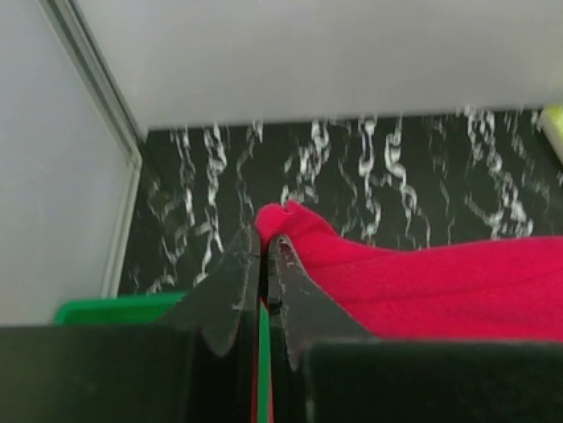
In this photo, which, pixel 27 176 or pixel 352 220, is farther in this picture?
pixel 352 220

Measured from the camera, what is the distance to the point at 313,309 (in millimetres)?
90

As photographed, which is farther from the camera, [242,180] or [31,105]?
[242,180]

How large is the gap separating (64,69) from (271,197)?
1.034 feet

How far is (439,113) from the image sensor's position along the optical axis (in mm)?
775

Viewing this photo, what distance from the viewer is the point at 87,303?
23.60 inches

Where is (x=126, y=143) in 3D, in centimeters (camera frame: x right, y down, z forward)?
(-24.0, -10.6, 78.6)

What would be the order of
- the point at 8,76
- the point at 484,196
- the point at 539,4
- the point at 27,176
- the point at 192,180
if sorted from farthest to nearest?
the point at 192,180 → the point at 484,196 → the point at 539,4 → the point at 27,176 → the point at 8,76

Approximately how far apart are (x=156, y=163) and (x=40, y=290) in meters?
0.27

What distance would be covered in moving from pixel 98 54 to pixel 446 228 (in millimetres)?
510

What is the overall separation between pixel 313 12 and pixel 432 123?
0.865ft

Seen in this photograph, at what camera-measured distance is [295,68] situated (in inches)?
27.49

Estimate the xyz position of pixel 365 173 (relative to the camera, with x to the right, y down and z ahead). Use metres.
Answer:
(0.118, -0.054, 0.730)

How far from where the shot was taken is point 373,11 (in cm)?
61.5

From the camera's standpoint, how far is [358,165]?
2.421ft

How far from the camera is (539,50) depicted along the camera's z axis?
26.47 inches

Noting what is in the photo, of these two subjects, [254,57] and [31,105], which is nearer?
[31,105]

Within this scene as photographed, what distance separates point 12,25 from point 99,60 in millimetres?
163

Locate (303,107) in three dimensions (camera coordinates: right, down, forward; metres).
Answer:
(0.033, -0.157, 0.769)

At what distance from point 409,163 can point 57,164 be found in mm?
466

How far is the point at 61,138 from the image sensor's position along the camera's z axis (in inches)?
24.01

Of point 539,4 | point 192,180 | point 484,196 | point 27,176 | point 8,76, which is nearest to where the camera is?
point 8,76

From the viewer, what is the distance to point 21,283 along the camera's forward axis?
1.750 ft
